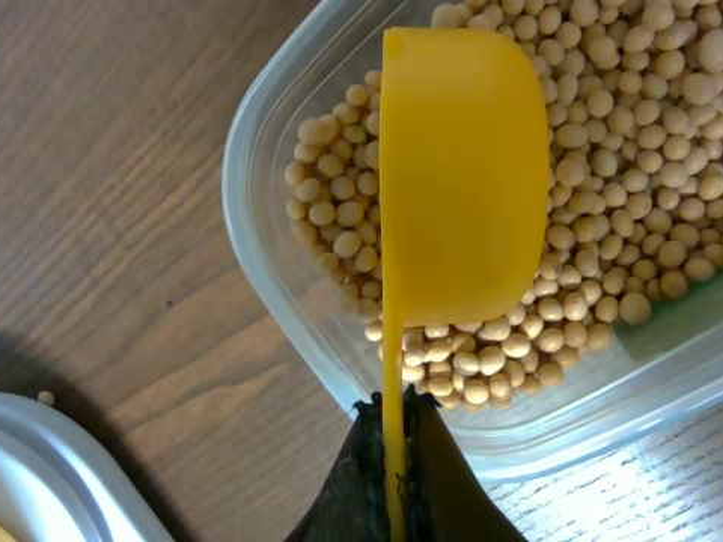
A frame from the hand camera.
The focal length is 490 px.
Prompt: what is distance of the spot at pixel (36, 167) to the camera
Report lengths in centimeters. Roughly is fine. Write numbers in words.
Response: Twenty-three centimetres.

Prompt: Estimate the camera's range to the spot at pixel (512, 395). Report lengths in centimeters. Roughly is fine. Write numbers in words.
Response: Twelve centimetres.

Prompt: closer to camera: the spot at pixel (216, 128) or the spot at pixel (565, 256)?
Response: The spot at pixel (565, 256).

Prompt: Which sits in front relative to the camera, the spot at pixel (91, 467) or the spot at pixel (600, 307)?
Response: The spot at pixel (600, 307).

